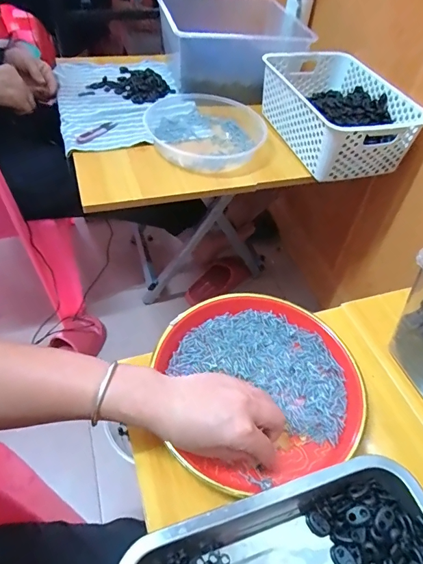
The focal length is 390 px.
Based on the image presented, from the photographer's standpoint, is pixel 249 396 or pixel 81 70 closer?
pixel 249 396

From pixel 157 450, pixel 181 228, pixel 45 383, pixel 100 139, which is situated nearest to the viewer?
pixel 45 383

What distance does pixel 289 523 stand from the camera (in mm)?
346

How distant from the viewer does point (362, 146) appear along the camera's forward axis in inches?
28.08

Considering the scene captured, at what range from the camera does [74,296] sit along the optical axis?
1040mm

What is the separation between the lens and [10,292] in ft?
4.177

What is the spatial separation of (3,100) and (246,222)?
74.3cm

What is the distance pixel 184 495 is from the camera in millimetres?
359

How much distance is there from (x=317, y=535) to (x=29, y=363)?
0.958ft

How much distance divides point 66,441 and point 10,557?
76.2 cm

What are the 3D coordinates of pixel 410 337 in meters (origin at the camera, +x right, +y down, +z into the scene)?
(0.224, 0.062, 0.438)

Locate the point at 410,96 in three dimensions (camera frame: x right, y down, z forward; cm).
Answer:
(41.7, -38.9, 81.6)

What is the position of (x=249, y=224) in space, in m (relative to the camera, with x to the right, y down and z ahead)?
(0.125, -0.190, 1.281)

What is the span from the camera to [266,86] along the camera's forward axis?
0.901m

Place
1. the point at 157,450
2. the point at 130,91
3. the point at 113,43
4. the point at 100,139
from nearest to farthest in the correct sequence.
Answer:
1. the point at 157,450
2. the point at 100,139
3. the point at 130,91
4. the point at 113,43

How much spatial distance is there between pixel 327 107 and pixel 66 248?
699 mm

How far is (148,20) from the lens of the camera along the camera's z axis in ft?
7.237

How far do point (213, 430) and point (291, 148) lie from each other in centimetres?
68.4

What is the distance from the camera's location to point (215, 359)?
0.440m

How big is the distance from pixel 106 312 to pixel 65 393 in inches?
32.61

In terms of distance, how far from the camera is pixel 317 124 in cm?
71.9

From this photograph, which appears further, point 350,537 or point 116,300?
point 116,300

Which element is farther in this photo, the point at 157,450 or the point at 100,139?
the point at 100,139
